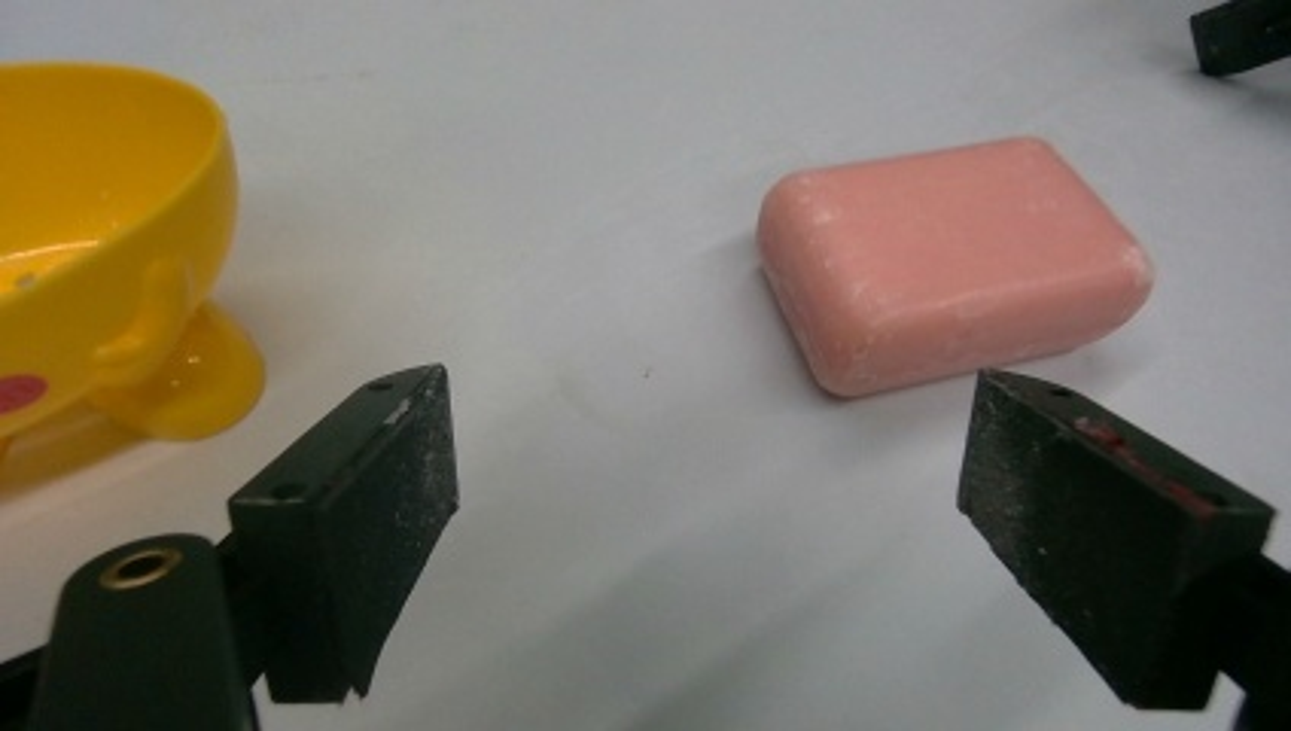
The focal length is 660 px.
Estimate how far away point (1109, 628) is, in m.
0.07
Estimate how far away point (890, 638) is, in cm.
12.6
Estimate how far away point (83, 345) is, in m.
0.11
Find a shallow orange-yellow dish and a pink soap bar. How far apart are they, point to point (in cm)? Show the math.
Shallow orange-yellow dish: at (120, 175), depth ≈ 14.0 cm
Pink soap bar: at (957, 266), depth ≈ 14.1 cm
Gap across the image ≈ 18.0 cm
Depth gap = 14.1 - 14.0 = 0.1 cm
Straight-line distance = √(gap across the image² + depth gap²) = √(18.0² + 0.1²) = 18.0 cm
